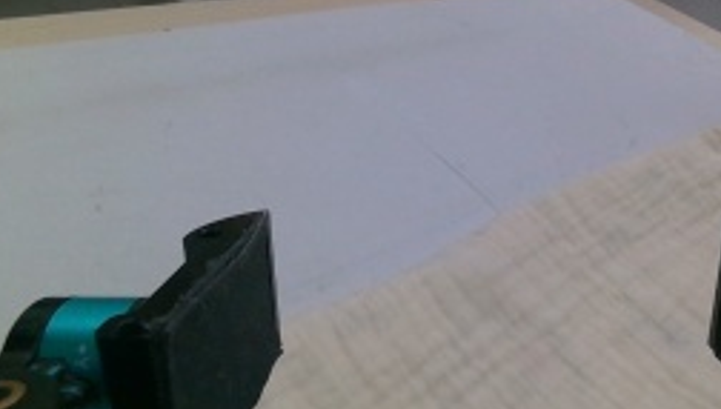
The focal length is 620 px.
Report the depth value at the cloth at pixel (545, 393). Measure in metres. 0.203 m
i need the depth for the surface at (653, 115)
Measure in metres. 0.371 m
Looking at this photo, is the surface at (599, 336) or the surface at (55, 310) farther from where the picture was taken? the surface at (599, 336)
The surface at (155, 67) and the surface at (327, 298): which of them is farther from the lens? the surface at (155, 67)
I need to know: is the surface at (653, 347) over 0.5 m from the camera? no
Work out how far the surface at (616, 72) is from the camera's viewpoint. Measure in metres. 0.410 m
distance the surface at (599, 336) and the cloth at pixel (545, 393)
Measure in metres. 0.038 m
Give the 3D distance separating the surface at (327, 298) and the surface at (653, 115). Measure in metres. 0.259 m
